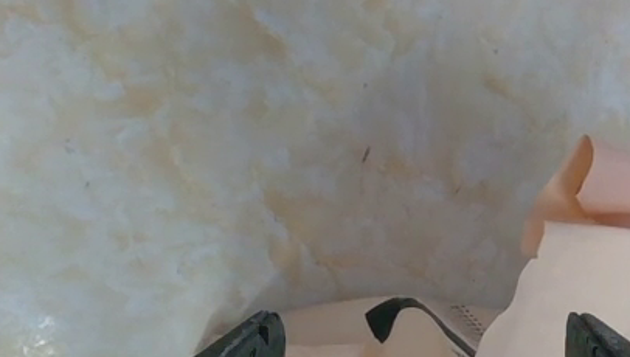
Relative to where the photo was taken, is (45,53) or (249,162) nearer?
(45,53)

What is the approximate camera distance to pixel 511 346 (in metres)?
0.166

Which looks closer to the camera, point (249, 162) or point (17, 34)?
point (17, 34)

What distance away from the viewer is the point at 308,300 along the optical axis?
1.126 ft

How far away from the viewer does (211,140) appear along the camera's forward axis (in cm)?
32.5

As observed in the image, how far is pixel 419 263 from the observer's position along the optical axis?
35.8 cm

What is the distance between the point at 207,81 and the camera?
0.322 m

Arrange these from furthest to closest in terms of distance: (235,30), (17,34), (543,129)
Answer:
1. (543,129)
2. (235,30)
3. (17,34)

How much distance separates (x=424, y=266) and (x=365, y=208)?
4.7 centimetres

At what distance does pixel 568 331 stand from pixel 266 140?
0.692ft

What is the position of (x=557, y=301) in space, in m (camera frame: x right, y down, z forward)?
(0.066, 0.033, 0.173)

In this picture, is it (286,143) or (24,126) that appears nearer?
(24,126)

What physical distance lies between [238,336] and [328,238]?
21.6 cm

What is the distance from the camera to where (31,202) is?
1.011 ft

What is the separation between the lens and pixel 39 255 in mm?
310

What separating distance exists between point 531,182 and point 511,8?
0.096 m

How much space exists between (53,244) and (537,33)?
26.5 cm

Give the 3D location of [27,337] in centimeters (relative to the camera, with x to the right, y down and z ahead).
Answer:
(-12.5, 7.1, 31.1)

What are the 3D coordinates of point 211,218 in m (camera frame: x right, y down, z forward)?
(-0.047, 0.019, 0.328)

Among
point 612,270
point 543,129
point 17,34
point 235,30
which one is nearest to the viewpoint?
point 612,270

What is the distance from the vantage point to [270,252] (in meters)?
0.336

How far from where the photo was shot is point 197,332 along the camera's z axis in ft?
1.083

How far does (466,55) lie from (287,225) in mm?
130
